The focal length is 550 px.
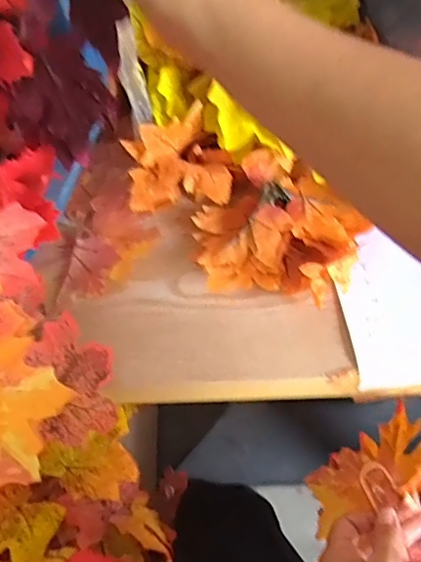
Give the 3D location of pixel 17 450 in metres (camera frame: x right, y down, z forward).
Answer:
(-0.109, 0.095, 0.307)

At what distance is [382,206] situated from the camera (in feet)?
0.845

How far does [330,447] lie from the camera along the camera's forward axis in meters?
1.066

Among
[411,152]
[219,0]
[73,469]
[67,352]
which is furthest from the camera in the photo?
[73,469]

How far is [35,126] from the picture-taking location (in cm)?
44.4

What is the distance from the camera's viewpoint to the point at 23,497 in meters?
0.404

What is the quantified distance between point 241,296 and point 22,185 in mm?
208

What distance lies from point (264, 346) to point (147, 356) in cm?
9.6

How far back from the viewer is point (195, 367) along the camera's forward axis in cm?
45.3

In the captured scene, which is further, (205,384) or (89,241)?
(89,241)

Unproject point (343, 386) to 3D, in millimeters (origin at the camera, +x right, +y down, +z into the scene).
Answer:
(103, 82, 428)

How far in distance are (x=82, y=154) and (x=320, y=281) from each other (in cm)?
21.4

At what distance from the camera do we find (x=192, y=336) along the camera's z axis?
1.505 ft

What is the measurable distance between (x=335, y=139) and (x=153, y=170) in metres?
0.260

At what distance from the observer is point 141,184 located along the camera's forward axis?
484mm

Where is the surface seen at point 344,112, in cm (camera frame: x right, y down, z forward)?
(6.0, -7.5, 24.8)

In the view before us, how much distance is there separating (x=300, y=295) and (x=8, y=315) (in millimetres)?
233

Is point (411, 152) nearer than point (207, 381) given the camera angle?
Yes

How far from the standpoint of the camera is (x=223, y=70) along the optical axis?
28.6 cm

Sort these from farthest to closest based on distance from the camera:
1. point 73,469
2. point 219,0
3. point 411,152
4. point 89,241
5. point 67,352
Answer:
point 89,241
point 73,469
point 67,352
point 219,0
point 411,152

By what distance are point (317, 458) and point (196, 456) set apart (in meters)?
0.247

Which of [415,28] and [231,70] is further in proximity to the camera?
[415,28]

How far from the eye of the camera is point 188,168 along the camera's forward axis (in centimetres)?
47.9
